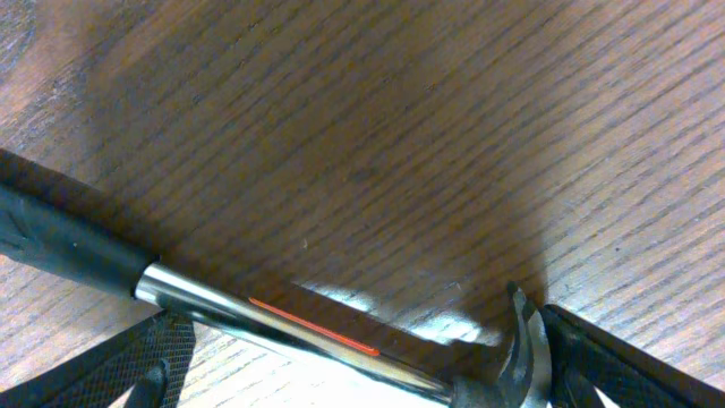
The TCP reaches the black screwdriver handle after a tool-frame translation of 7 centimeters to the left, 3 centimeters up and 0 centimeters forward.
